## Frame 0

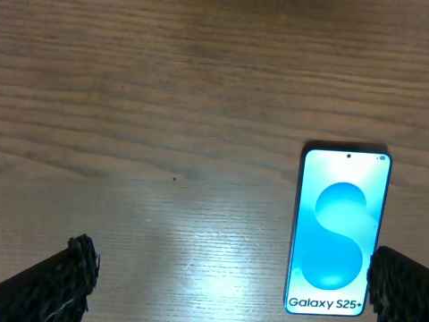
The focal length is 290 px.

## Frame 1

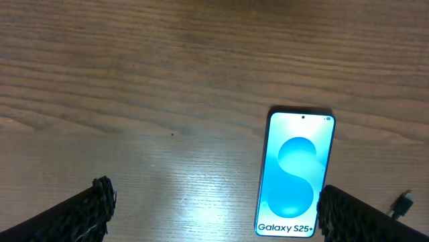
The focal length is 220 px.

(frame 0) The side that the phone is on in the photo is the right.
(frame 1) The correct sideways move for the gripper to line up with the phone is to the right.
